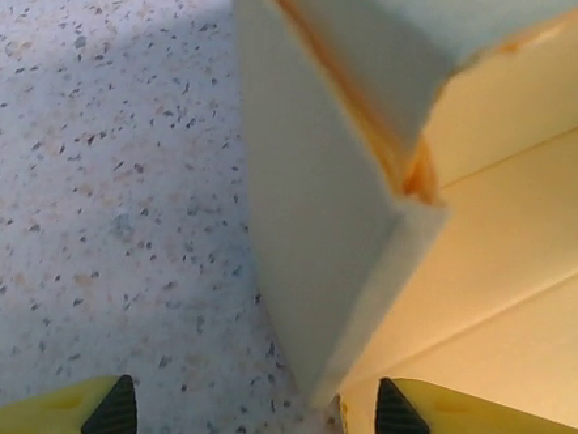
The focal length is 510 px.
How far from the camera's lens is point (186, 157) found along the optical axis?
15.6 cm

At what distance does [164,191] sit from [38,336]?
0.05 metres

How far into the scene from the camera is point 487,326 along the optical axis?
0.451 feet

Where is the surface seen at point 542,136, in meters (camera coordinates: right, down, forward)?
(0.074, -0.024, 0.155)

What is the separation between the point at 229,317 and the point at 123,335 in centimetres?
2.9

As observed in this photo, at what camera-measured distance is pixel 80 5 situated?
6.91 inches

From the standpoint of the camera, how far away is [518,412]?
7.7 centimetres

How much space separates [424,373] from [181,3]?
14.5cm

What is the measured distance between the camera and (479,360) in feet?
0.44

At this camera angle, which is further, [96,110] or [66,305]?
[96,110]

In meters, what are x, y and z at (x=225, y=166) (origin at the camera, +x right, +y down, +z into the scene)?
(-0.020, -0.015, 0.156)

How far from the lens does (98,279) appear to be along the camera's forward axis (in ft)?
0.46

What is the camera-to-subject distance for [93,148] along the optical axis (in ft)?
0.51

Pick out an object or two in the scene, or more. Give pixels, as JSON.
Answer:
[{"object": "box wall", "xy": [321, 205]}]

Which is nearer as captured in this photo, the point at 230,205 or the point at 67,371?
the point at 67,371

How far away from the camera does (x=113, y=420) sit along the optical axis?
7.8 cm

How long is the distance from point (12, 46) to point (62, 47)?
0.02 metres
